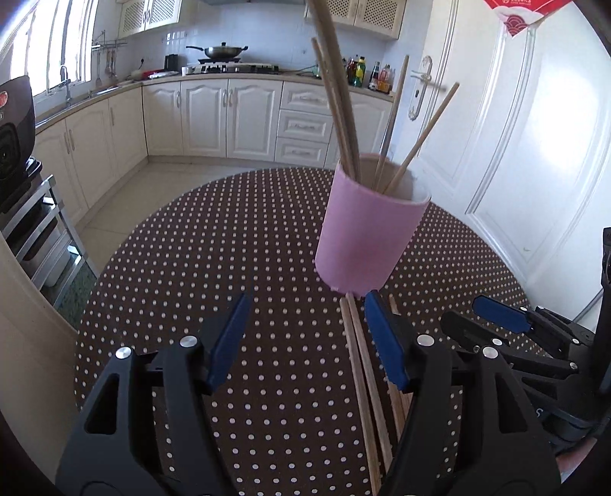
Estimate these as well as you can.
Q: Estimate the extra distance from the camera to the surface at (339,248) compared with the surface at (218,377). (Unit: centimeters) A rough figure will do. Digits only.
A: 13
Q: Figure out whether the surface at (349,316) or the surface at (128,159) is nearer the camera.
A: surface at (349,316)
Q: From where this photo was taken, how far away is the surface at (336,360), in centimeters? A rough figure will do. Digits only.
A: 17
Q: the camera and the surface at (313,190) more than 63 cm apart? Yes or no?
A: no
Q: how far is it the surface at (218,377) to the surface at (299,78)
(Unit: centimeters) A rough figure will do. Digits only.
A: 173
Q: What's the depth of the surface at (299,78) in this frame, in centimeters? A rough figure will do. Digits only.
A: 137
